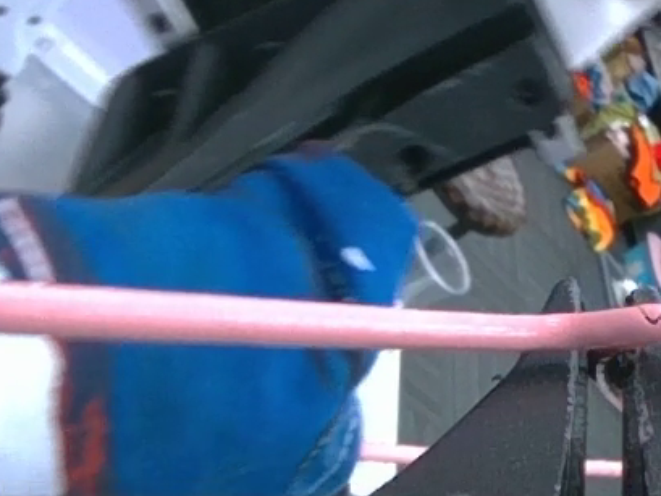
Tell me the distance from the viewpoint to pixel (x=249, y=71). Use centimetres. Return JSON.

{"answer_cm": 26.3}

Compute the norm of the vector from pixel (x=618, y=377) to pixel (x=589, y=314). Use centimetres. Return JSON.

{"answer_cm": 1.1}

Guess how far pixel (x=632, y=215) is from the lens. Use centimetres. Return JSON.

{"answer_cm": 448.8}

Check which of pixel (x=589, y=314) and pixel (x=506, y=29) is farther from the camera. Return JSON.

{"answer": "pixel (x=506, y=29)"}

